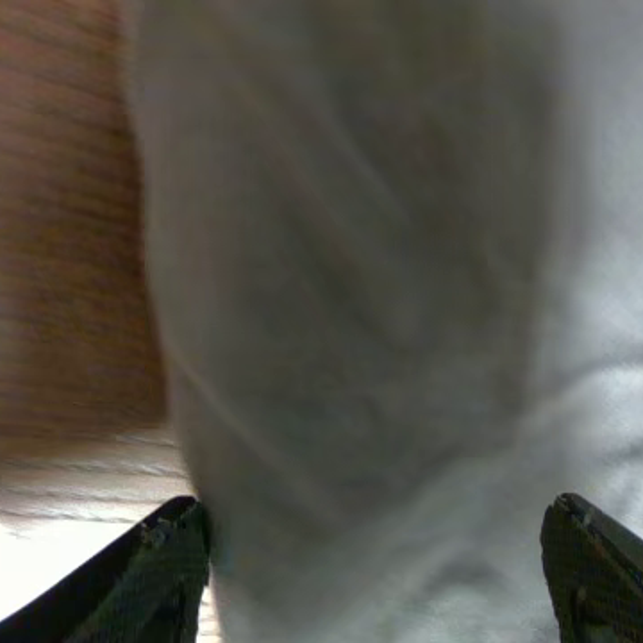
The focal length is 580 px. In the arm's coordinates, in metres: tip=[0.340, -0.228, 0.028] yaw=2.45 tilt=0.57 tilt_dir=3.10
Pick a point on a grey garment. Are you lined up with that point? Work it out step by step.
Grey garment: at (545, 225)
Spot straight below the gripper: (312, 471)
Offset right in the picture: about 0.055 m
Offset up in the picture: about 0.051 m
Picture right, in the arm's axes = (cos(yaw), sin(yaw)) = (cos(2.45), sin(2.45)) = (-0.770, 0.638)
Picture up, in the arm's axes = (-sin(yaw), cos(yaw)) = (-0.638, -0.770)
Move = offset right * picture right + offset up * picture up = 0.055 * (-0.770, 0.638) + 0.051 * (-0.638, -0.770) = (-0.075, -0.004) m
Target = tip + move = (0.340, -0.228) + (-0.075, -0.004) = (0.265, -0.232) m
Distance to move = sqrt((-0.075)^2 + (-0.004)^2) = 0.075 m
Lined up (within 0.02 m)? 0.075 >= 0.02, so no
